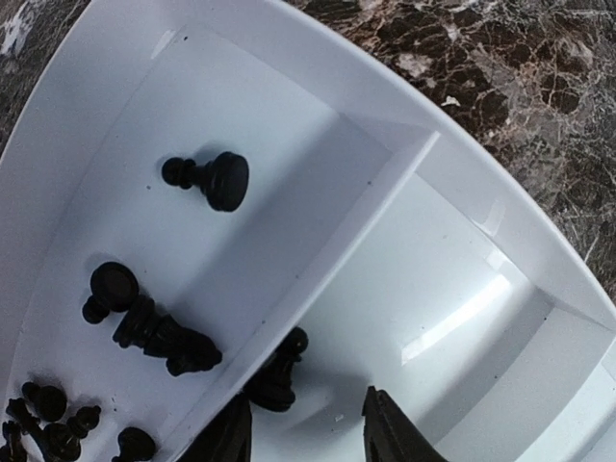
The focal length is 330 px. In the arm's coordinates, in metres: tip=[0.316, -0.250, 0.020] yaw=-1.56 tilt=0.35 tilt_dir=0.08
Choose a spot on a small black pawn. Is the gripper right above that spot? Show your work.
Small black pawn: pixel (221, 178)
Where the gripper would land: (308, 399)
Gap right in the image ~ -0.020 m
Gap up in the image ~ 0.068 m
Image right, in the arm's axes = (cos(yaw), sin(yaw)) = (cos(-1.56), sin(-1.56)) = (0.011, -1.000)
Image up, in the arm's axes = (-sin(yaw), cos(yaw)) = (1.000, 0.011)
Move = gap right * image right + gap up * image up = -0.020 * (0.011, -1.000) + 0.068 * (1.000, 0.011) = (0.068, 0.021) m
New position = tip + move = (0.316, -0.250) + (0.068, 0.021) = (0.384, -0.229) m
Length of the move = sqrt(0.068**2 + 0.021**2) = 0.071 m
Lined up (within 0.02 m)? 0.071 >= 0.02, so no
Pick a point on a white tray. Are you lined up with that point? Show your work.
White tray: pixel (150, 81)
Where the gripper would land: (308, 399)
Gap right in the image ~ -0.046 m
Gap up in the image ~ 0.102 m
Image right, in the arm's axes = (cos(yaw), sin(yaw)) = (cos(-1.56), sin(-1.56)) = (0.011, -1.000)
Image up, in the arm's axes = (-sin(yaw), cos(yaw)) = (1.000, 0.011)
Move = gap right * image right + gap up * image up = -0.046 * (0.011, -1.000) + 0.102 * (1.000, 0.011) = (0.101, 0.047) m
New position = tip + move = (0.316, -0.250) + (0.101, 0.047) = (0.417, -0.203) m
Length of the move = sqrt(0.101**2 + 0.047**2) = 0.111 m
Lined up (within 0.02 m)? 0.111 >= 0.02, so no
